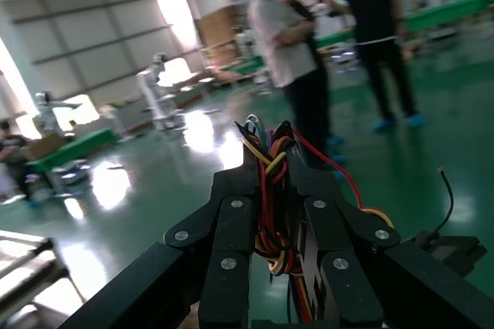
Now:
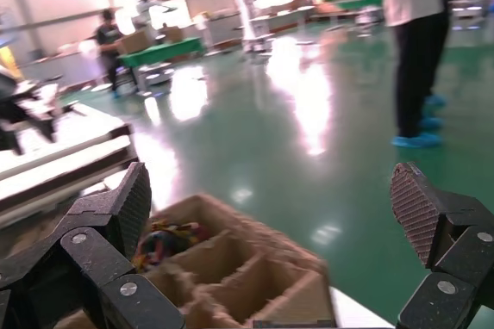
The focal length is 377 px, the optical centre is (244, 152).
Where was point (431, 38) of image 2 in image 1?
[314, 91]
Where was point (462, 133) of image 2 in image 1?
[364, 163]
